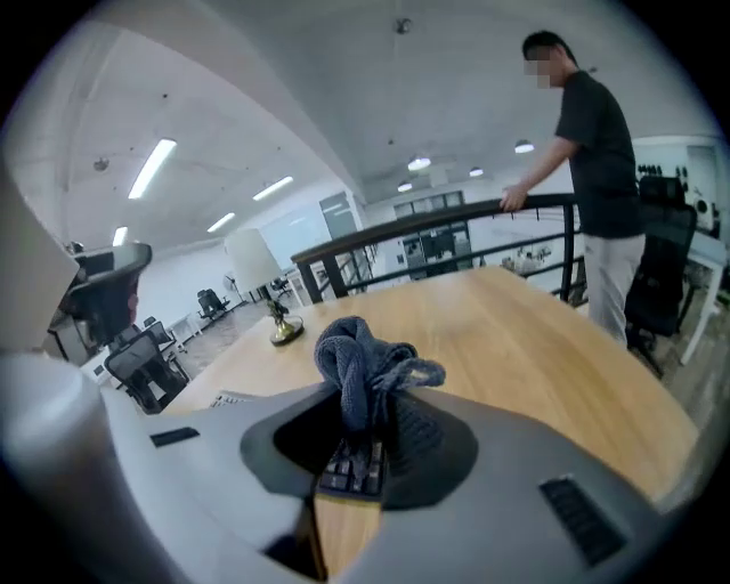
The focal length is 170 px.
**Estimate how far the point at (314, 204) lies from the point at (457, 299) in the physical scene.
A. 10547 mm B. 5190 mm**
B

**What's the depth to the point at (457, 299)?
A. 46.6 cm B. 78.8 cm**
A

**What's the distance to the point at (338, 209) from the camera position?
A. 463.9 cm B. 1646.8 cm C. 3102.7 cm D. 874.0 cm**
A

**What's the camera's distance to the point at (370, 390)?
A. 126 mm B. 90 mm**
B

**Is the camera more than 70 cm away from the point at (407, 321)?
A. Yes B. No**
B

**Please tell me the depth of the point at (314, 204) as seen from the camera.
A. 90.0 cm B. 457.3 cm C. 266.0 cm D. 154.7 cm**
B

